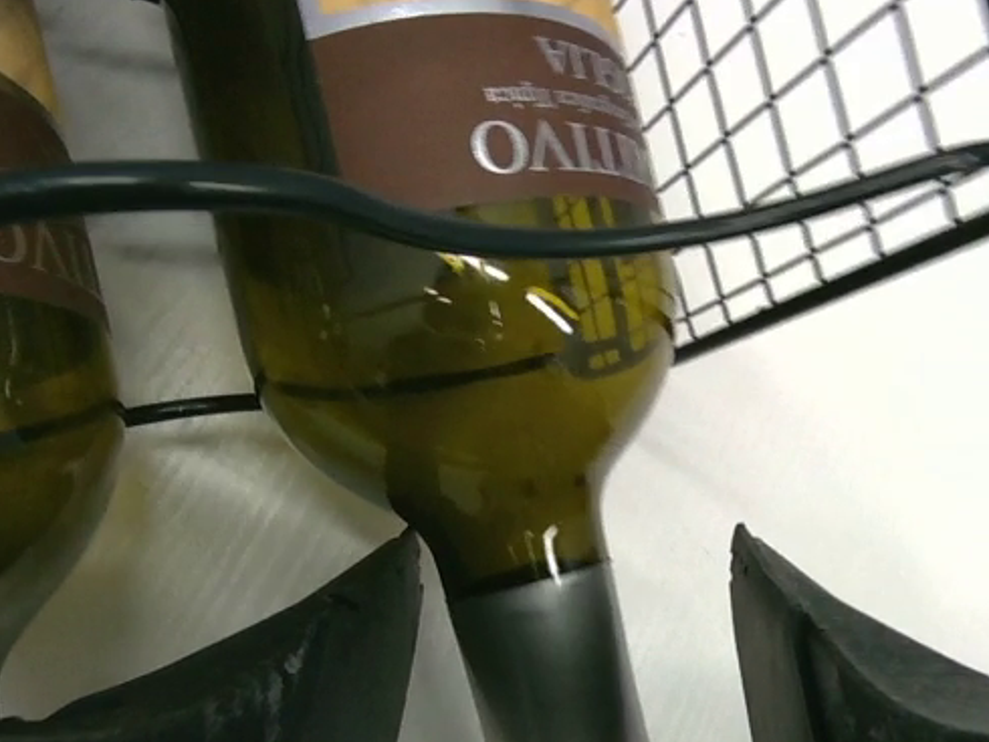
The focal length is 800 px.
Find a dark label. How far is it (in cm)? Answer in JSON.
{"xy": [461, 107], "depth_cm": 10.9}
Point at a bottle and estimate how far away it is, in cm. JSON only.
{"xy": [39, 410], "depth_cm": 8.8}
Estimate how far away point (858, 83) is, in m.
0.271
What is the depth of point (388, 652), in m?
0.128
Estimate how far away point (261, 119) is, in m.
0.115
